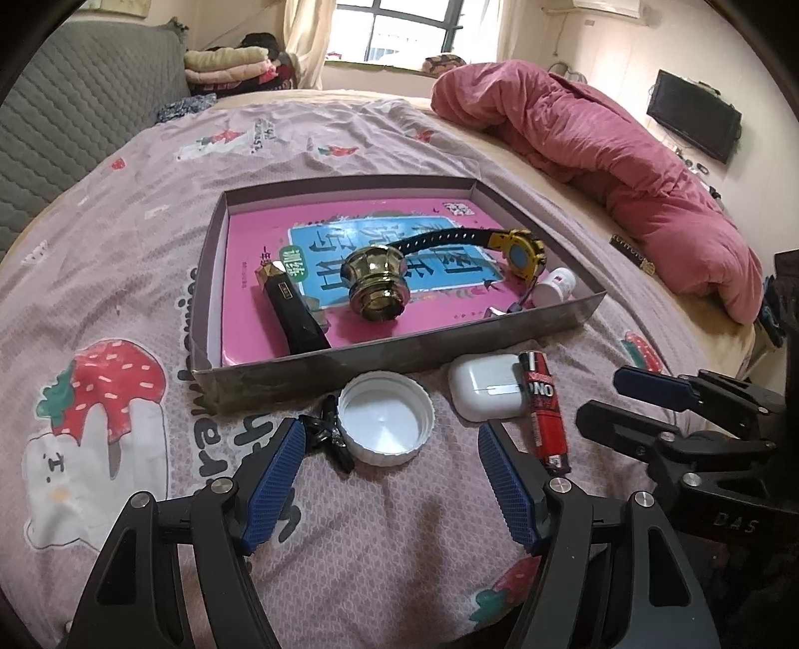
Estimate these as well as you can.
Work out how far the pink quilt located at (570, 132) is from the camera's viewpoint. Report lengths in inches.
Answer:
20.4 in
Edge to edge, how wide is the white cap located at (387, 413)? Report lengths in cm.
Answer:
4.8 cm
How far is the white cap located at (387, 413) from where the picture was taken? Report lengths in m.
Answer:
0.158 m
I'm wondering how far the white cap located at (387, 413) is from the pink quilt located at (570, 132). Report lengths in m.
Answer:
0.774 m
